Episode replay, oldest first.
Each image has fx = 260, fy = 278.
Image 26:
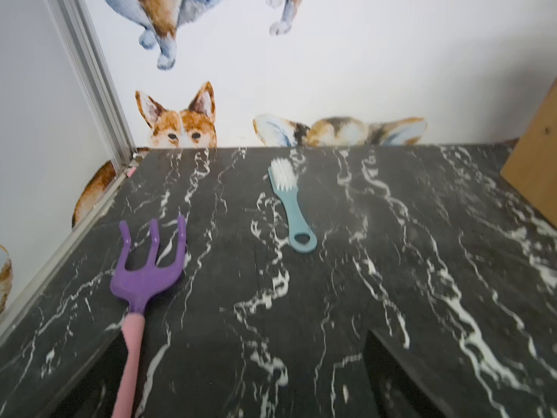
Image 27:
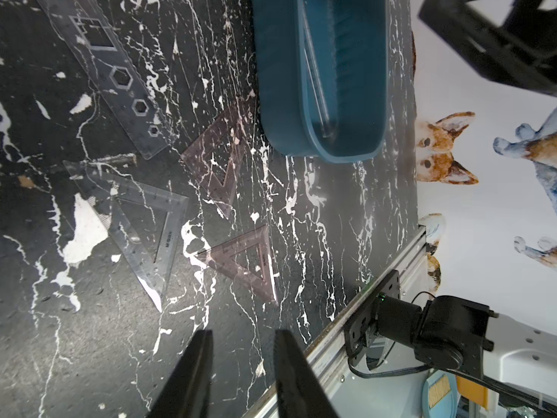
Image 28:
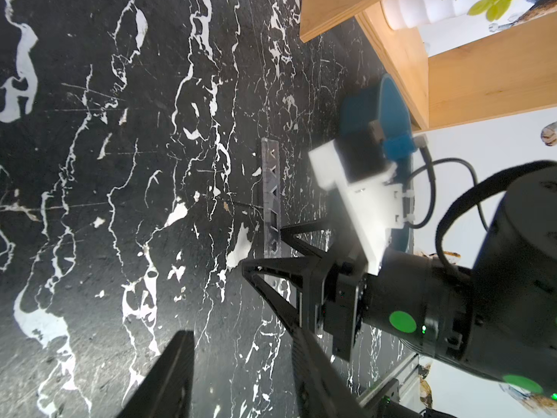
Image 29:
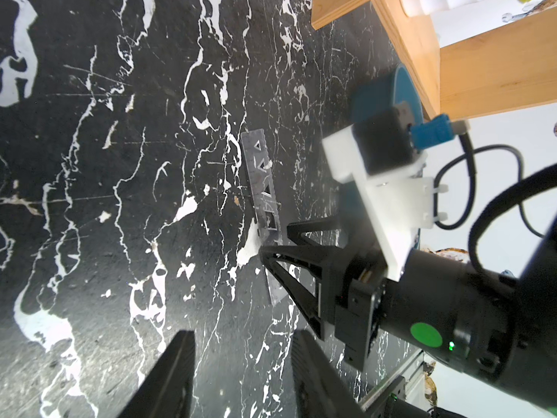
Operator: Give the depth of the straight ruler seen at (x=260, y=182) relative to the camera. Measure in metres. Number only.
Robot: 0.240
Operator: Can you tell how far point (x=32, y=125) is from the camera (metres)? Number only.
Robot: 0.109
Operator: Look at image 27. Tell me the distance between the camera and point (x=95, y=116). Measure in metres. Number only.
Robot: 0.148
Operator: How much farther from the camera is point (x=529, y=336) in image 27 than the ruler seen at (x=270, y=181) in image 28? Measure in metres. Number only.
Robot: 0.091
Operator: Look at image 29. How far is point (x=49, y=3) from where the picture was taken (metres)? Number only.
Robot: 0.113
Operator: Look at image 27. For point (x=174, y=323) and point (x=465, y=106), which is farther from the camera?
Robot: point (x=465, y=106)
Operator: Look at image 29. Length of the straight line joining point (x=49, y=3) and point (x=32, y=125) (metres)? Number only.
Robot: 0.061
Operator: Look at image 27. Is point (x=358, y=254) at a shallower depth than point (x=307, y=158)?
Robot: no
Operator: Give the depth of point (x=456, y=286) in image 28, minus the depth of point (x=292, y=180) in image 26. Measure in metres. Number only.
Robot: -0.170
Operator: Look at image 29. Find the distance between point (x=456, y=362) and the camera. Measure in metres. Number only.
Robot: 0.174
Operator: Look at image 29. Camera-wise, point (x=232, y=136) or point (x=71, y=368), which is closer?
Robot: point (x=71, y=368)
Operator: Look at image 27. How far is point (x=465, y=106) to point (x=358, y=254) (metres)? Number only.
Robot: 0.398
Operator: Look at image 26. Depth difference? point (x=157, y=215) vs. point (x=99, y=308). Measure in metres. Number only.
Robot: 0.097
